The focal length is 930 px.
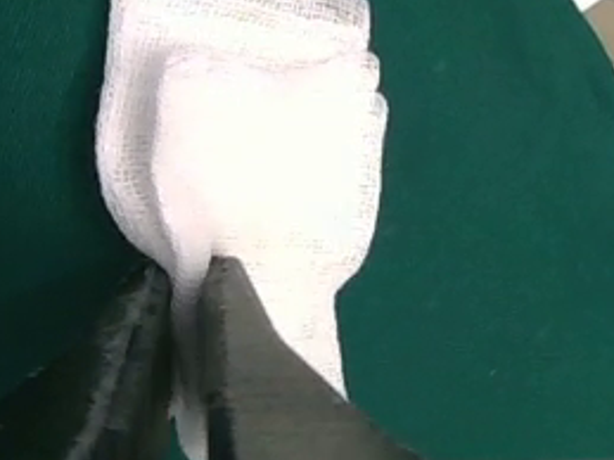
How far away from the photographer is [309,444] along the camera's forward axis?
79 mm

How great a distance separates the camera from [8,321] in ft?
0.463

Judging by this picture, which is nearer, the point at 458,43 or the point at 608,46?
the point at 458,43

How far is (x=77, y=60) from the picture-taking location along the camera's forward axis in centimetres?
13.3

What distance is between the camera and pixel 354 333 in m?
0.177

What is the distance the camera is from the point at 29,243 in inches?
5.46

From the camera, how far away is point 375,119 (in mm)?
158

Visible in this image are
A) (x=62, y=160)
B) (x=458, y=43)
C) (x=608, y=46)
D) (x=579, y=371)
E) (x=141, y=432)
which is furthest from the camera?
(x=579, y=371)

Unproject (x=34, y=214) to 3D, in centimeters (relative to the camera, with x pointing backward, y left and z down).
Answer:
(-13.8, 4.1, -0.2)

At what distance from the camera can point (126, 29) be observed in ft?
0.438

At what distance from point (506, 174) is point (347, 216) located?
0.137ft

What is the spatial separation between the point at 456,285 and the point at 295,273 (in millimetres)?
43

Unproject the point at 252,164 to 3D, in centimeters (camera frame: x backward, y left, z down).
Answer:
(-14.8, 0.9, -1.1)

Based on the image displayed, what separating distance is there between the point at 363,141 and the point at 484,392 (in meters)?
0.070

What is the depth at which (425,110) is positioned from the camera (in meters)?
0.170

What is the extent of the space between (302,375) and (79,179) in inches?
2.33

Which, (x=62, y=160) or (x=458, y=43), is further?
(x=458, y=43)

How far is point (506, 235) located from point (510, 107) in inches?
1.04

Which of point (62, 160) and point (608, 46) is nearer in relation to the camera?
point (62, 160)

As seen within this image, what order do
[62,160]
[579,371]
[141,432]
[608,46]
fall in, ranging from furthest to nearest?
[579,371] > [608,46] > [62,160] > [141,432]

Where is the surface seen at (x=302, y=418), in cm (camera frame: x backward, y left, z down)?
(-8.6, 0.1, 1.7)

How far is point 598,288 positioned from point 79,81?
0.127 m

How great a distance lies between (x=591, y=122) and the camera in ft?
0.631
